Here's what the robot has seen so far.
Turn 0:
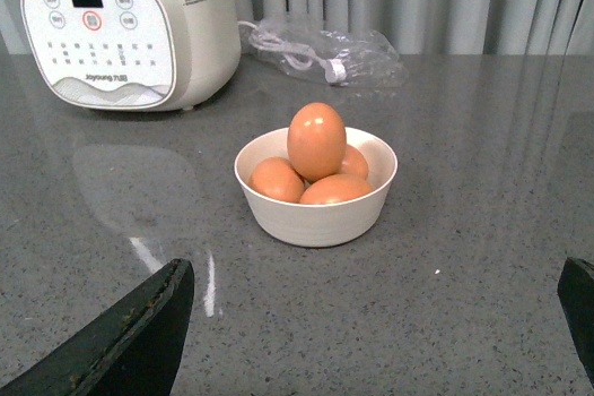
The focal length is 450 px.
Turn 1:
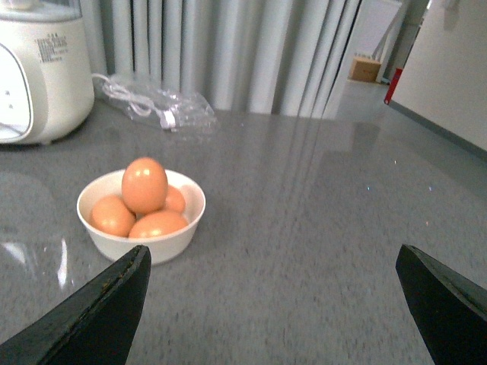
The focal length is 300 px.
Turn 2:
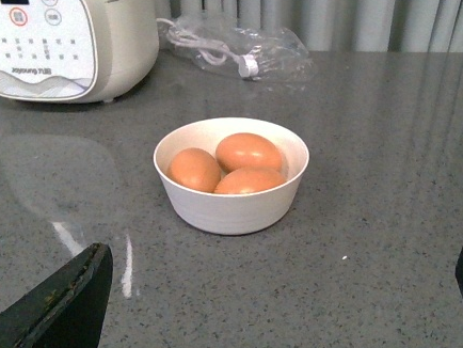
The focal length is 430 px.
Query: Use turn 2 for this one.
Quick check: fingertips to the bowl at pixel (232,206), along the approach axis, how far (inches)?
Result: 6.2 inches
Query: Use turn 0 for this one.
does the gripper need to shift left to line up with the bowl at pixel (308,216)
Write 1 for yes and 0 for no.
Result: 1
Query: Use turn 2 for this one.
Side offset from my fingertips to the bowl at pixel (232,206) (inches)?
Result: 0.6 inches to the left
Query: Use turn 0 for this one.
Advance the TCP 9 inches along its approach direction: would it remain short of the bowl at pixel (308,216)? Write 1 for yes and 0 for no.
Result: 0
